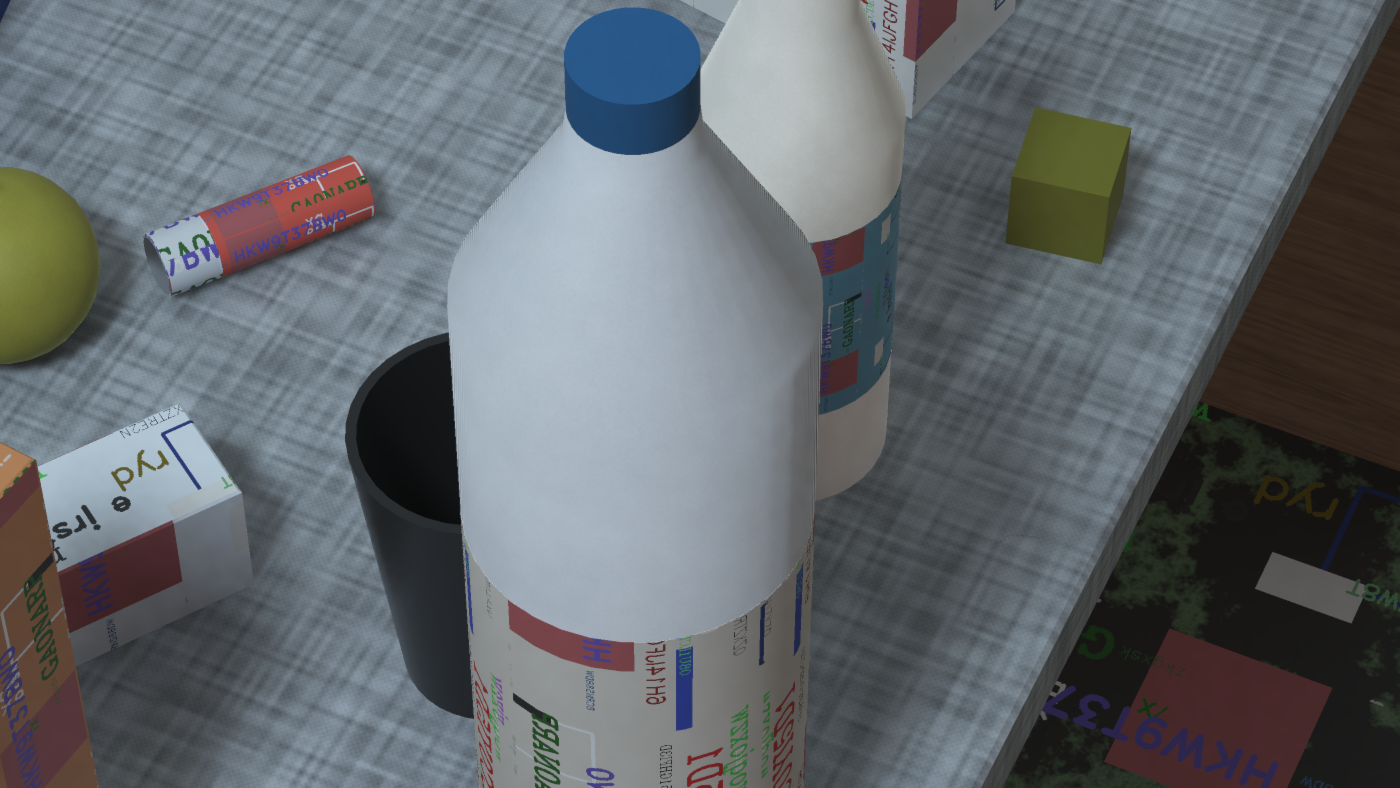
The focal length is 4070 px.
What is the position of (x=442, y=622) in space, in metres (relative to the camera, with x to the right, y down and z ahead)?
(-0.071, 0.063, 1.117)

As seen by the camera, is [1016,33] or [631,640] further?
[1016,33]

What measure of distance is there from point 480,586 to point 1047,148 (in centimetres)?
32.7

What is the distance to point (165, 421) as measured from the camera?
3.842ft

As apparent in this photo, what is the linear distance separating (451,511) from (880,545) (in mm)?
130

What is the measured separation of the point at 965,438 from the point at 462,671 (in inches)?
7.19

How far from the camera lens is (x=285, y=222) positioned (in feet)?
4.127

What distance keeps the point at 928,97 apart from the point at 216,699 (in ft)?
1.043

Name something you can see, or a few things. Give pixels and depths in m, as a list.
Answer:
- battery (259, 225): 1.255 m
- cube (1067, 185): 1.251 m

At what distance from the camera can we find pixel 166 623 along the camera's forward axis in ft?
3.865

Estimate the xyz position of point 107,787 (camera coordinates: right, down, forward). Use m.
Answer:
(-0.166, 0.110, 1.143)

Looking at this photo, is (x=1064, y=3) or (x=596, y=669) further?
(x=1064, y=3)

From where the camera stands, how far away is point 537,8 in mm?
1343

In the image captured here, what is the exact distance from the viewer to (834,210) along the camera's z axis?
1113mm

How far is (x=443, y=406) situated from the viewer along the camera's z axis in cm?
113.4

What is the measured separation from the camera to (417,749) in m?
1.151

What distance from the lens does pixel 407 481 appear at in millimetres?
1143

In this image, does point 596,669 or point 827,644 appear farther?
point 827,644
